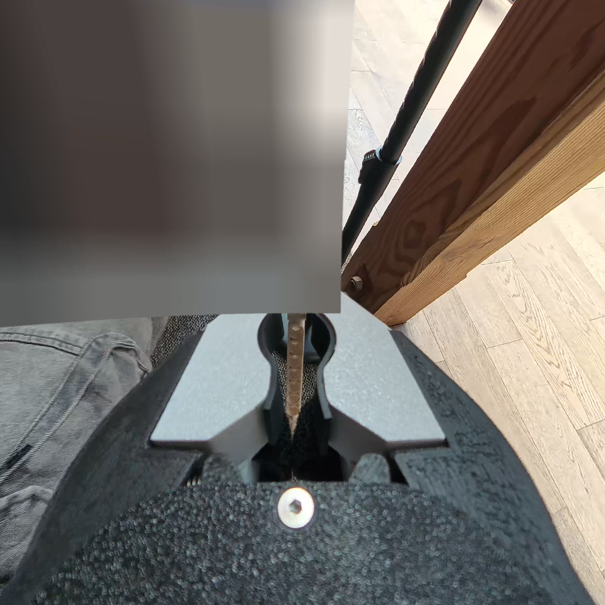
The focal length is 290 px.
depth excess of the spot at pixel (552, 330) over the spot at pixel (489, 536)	40 in.
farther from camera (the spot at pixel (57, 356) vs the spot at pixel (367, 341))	The spot at pixel (57, 356).
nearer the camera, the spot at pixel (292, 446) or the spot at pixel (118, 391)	The spot at pixel (292, 446).
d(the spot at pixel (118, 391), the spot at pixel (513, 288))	50 in.
